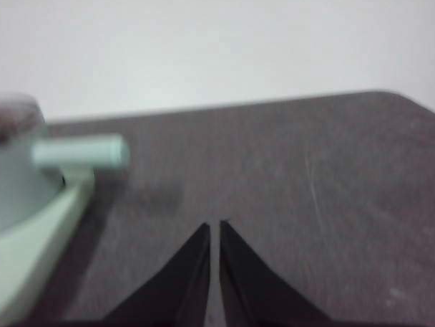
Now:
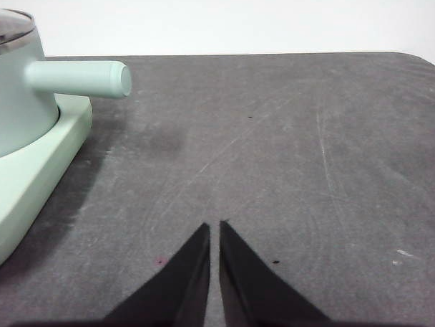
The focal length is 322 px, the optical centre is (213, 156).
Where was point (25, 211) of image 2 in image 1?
[35, 280]
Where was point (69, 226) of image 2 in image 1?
[77, 289]
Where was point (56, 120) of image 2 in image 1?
[60, 188]
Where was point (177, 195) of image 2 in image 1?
hidden
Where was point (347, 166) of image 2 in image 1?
[337, 209]
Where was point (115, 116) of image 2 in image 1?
[115, 176]
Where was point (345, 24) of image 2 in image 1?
[324, 70]
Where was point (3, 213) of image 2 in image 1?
[16, 285]
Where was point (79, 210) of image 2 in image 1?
[85, 273]
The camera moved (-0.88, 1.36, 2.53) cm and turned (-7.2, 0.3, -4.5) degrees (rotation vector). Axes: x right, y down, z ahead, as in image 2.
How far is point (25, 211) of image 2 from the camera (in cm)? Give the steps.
Match in image 1: (35, 280)
Lens distortion: small
Without the rotation = (35, 280) rotated by (7.2, -0.3, 4.5) degrees = (32, 222)
Disparity in y = 222 − 211 = 11 px
Pixels from centre = 222 − 156 = 66 px
Depth = (focal length × move down − pixels from centre × move ahead) / disparity = (322 × 1.36 − 66 × 2.53) / 11 = (437.92 − 166.98) / 11 = 270.94 / 11 = 24.6 cm
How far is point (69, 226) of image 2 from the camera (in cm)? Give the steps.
Match in image 1: (77, 289)
Lens distortion: small
Without the rotation = (77, 289) rotated by (7.2, -0.3, 4.5) degrees = (72, 234)
Disparity in y = 234 − 226 = 8 px, too small to triangulate
Depth ≈ 28.3 cm
